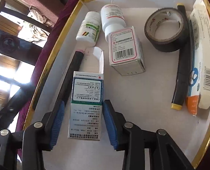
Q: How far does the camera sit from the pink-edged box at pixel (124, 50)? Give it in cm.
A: around 11.5 centimeters
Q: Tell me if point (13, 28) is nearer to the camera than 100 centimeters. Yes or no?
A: no
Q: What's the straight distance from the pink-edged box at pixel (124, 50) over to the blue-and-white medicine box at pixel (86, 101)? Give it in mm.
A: around 64 millimeters
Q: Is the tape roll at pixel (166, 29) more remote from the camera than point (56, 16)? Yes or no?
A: no
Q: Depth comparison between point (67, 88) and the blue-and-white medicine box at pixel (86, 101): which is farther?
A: point (67, 88)
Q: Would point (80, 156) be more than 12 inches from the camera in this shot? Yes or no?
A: no
